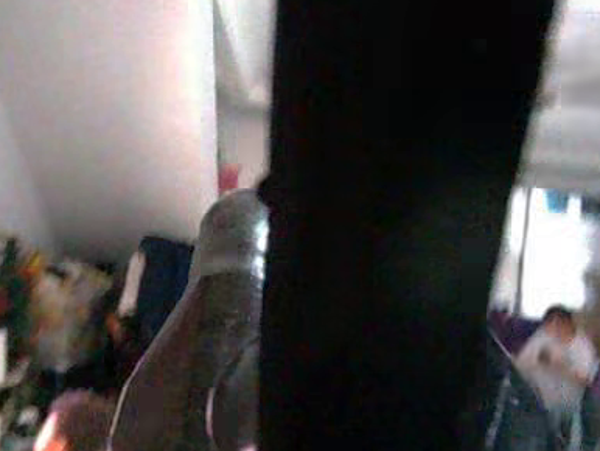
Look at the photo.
Q1. What's the distance from my viewpoint to pixel <417, 251>? In inches, please. Answer in JSON.
A1. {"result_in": 2.2}

Q2. What's the distance from my viewpoint to pixel <294, 405>? In inches, please. Answer in JSON.
A2. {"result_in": 2.5}

Q3. What's the distance from my viewpoint to pixel <373, 100>? In inches, please. Answer in JSON.
A3. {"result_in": 2.0}

